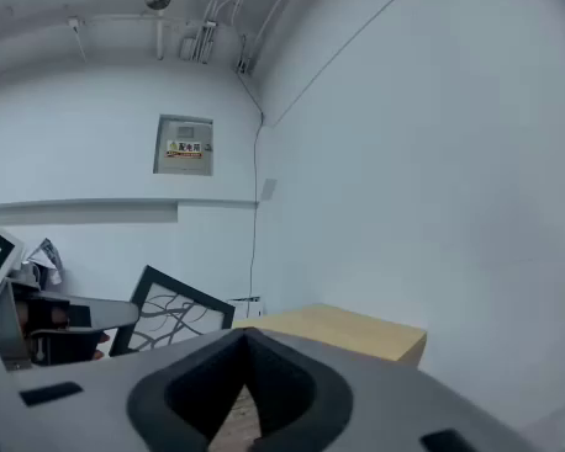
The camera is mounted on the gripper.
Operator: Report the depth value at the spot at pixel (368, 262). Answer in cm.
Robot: ~81 cm
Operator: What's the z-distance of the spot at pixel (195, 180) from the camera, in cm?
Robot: ~128 cm
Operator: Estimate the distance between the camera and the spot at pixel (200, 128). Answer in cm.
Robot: ~141 cm
